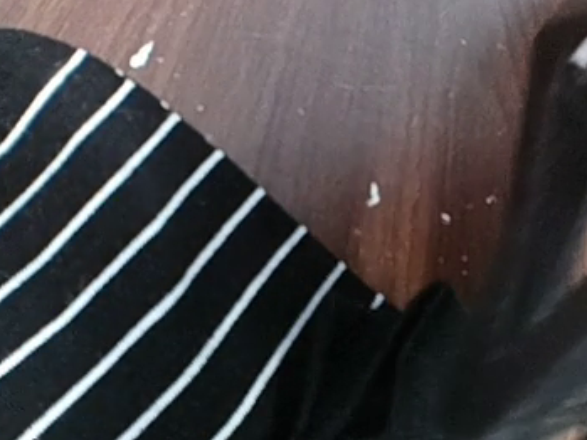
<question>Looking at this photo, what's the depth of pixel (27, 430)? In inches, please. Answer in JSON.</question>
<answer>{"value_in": 3.2}</answer>
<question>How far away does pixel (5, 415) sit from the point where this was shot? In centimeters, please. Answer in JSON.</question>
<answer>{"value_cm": 8.2}</answer>
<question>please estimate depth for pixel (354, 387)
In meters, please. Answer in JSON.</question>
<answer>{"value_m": 0.100}</answer>
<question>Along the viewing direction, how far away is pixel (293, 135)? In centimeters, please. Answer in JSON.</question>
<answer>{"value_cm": 13.1}</answer>
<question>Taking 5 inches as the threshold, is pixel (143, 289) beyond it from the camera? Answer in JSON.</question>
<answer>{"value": false}</answer>
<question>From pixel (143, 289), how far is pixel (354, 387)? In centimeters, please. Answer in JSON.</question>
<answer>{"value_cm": 4.2}</answer>
